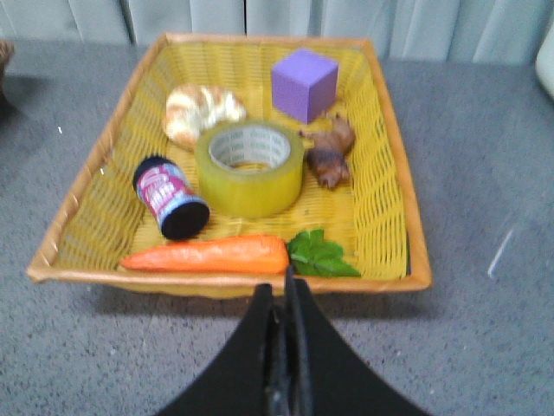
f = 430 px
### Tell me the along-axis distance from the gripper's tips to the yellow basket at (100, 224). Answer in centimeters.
Roughly 24.0 cm.

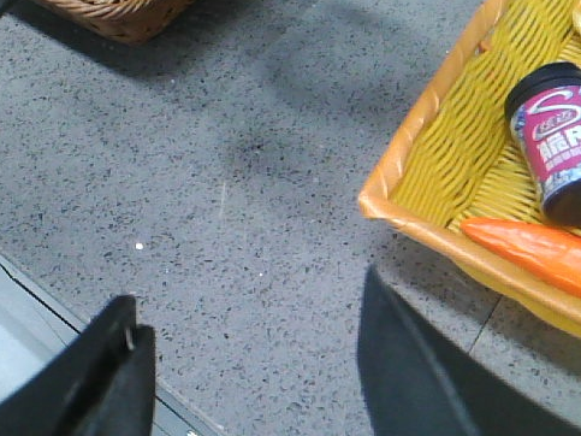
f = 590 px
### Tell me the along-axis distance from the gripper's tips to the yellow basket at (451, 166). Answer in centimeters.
Roughly 20.4 cm.

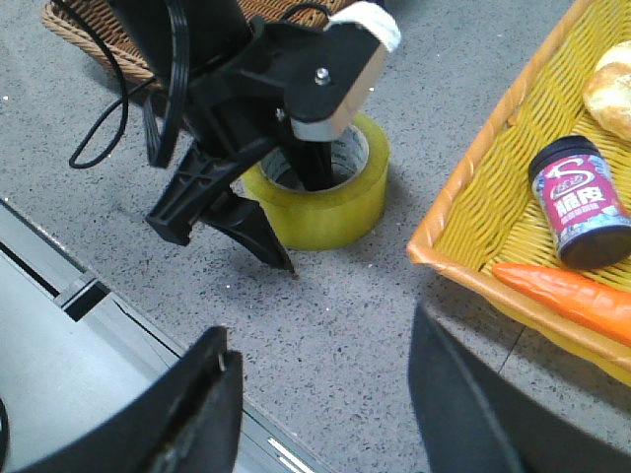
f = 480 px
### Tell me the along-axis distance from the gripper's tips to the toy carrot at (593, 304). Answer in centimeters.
Roughly 14.8 cm.

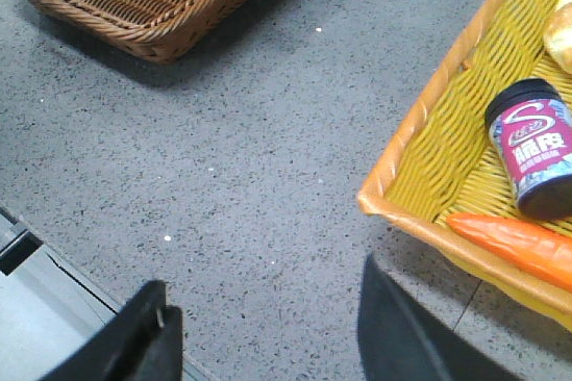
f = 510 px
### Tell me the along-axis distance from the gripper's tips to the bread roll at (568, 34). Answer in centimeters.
Roughly 29.0 cm.

